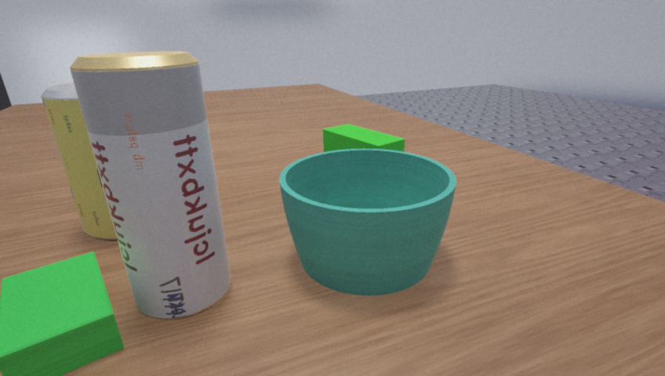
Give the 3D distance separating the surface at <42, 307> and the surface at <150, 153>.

Approximately 95 mm.

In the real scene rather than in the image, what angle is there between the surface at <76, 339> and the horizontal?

Approximately 90°.

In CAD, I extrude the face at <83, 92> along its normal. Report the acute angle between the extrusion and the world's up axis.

Approximately 90°.

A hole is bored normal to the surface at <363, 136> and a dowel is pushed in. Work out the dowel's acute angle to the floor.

Approximately 89°.

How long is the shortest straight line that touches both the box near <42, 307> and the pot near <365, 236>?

Approximately 97 mm.

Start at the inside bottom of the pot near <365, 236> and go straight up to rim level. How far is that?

Approximately 56 mm.

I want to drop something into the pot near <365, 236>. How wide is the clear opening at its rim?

Approximately 101 mm.

